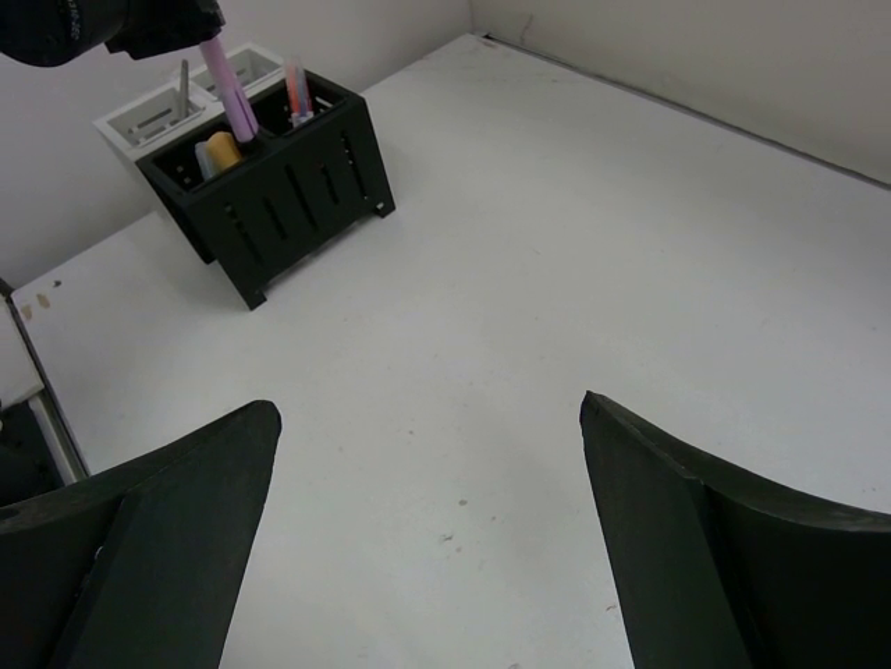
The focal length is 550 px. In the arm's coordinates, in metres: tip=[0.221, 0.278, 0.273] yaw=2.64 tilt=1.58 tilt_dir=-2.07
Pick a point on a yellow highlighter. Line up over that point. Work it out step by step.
Yellow highlighter: at (224, 152)
Where the gripper would land: (497, 631)
Gap right in the picture ≈ -0.207 m
Gap up in the picture ≈ 0.353 m
Picture right, in the arm's axes = (cos(yaw), sin(yaw)) = (cos(2.64), sin(2.64)) = (-0.877, 0.481)
Picture up, in the arm's axes = (-sin(yaw), cos(yaw)) = (-0.481, -0.877)
Move = gap right · picture right + gap up · picture up = -0.207 · (-0.877, 0.481) + 0.353 · (-0.481, -0.877) = (0.012, -0.409) m
Goal = tip + move = (0.221, 0.278) + (0.012, -0.409) = (0.233, -0.131) m
Distance to move = √(0.012² + (-0.409)²) = 0.409 m
Lined up before the move (within 0.02 m)? 0.409 ≥ 0.02, so no
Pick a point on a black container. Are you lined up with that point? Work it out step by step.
Black container: at (304, 181)
Where the gripper would land: (497, 631)
Gap right in the picture ≈ -0.146 m
Gap up in the picture ≈ 0.348 m
Picture right, in the arm's axes = (cos(yaw), sin(yaw)) = (cos(2.64), sin(2.64)) = (-0.877, 0.481)
Picture up, in the arm's axes = (-sin(yaw), cos(yaw)) = (-0.481, -0.877)
Move = gap right · picture right + gap up · picture up = -0.146 · (-0.877, 0.481) + 0.348 · (-0.481, -0.877) = (-0.039, -0.375) m
Goal = tip + move = (0.221, 0.278) + (-0.039, -0.375) = (0.182, -0.097) m
Distance to move = √((-0.039)² + (-0.375)²) = 0.377 m
Lined up (within 0.02 m)? 0.377 ≥ 0.02, so no
